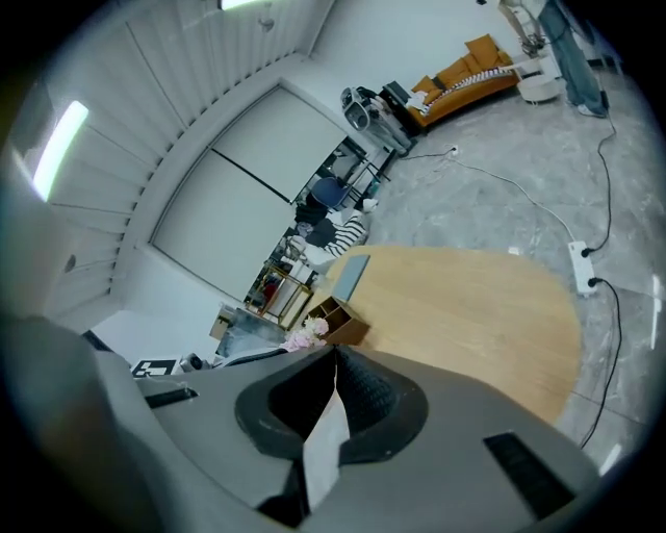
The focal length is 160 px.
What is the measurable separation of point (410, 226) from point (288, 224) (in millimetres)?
1808

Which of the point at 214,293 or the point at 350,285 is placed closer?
the point at 350,285

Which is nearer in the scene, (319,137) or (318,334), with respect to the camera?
(318,334)

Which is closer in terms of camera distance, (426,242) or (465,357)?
(465,357)

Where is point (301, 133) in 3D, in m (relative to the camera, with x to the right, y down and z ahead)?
(-0.604, -2.238, 2.163)

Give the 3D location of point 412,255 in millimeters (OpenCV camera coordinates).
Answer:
(244, -33, 477)

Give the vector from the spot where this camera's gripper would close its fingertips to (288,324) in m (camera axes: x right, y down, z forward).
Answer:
(-0.669, 0.770, 1.971)

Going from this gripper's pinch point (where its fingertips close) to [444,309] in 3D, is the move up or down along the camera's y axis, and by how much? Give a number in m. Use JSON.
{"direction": "down", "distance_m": 0.046}

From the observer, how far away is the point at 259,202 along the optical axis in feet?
7.07

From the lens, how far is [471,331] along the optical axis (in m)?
0.23

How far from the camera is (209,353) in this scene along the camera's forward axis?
193.9cm

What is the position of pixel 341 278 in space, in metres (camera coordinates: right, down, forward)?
(0.023, 0.060, 0.738)

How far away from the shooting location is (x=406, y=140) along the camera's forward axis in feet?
6.67

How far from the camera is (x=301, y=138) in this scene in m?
2.18

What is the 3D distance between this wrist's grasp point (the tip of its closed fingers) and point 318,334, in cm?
29.8

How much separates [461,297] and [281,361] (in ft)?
1.20

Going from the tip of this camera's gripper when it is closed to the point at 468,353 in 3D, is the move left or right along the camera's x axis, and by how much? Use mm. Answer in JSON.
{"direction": "right", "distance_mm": 252}

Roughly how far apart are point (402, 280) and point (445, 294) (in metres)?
0.15

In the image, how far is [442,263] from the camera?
1.219ft

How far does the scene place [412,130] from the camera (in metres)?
2.17

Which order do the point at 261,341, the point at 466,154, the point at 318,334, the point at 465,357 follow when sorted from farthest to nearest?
the point at 261,341
the point at 466,154
the point at 318,334
the point at 465,357

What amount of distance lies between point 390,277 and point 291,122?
10.114 ft

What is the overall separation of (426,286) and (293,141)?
2.92 metres

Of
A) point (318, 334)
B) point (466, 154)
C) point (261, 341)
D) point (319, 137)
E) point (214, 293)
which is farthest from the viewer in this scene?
point (319, 137)

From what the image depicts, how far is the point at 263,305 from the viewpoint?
2295 mm

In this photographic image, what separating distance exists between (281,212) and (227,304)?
1.59 m

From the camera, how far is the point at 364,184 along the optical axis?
8.285ft
